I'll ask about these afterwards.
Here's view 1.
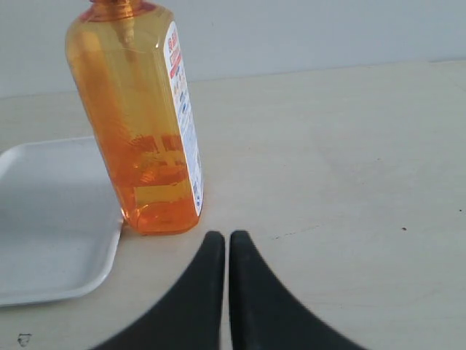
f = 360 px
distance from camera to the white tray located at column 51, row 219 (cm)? 39.3 cm or so.
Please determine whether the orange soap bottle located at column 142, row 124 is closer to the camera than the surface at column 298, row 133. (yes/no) yes
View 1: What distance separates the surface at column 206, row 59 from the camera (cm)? The surface at column 206, row 59 sits about 64.7 cm away.
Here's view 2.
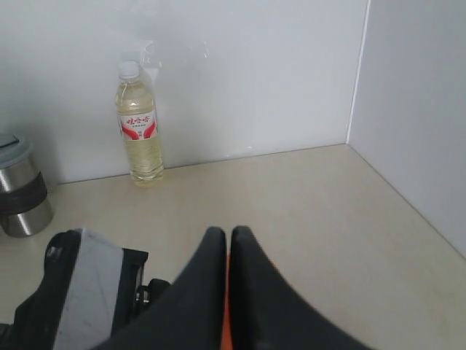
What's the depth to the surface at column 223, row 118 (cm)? About 67.6 cm from the camera.
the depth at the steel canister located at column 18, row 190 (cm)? It's about 50.5 cm away.
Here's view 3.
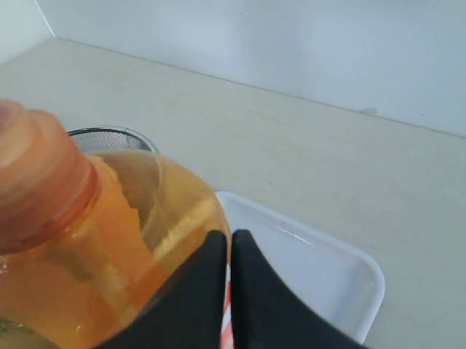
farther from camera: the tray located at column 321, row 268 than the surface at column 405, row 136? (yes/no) no
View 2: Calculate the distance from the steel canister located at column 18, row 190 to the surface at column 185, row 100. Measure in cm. The distance is about 29.5 cm.
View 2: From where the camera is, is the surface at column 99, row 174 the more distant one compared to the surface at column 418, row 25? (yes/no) yes
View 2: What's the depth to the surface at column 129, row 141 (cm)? Around 58.1 cm.
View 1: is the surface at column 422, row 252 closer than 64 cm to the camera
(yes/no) yes
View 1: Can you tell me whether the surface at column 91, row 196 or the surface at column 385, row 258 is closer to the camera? That would be the surface at column 385, row 258.
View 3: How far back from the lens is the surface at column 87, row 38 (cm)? Approximately 76.2 cm.
